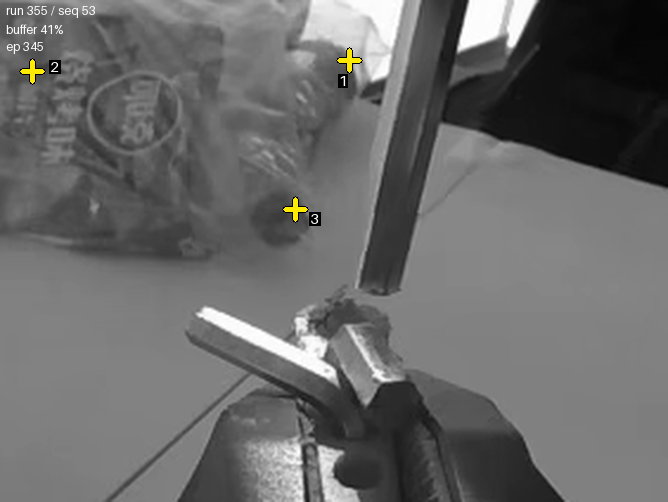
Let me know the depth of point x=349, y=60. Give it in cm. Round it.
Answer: about 70 cm
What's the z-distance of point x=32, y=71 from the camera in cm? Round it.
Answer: about 53 cm
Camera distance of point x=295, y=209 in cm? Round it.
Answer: about 50 cm
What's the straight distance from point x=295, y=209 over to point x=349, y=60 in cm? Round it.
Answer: about 23 cm
